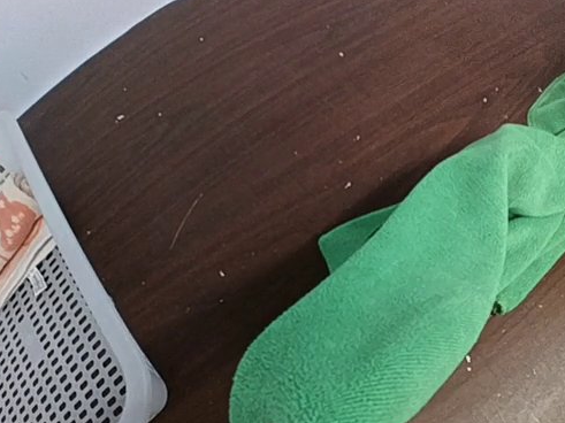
- depth to point (351, 187) (centimetres): 30.5
- point (166, 14) z distance from camera (centimetres): 49.6
- direct distance point (441, 28)–point (244, 300) (centimetres): 35.0
- point (244, 300) depth value (centimetres): 28.2
- point (237, 82) depth from viewpoint (centimetres): 38.9
- farther object (point (391, 14) | point (296, 164)): point (391, 14)
- range to point (441, 28) (centimetres): 37.3
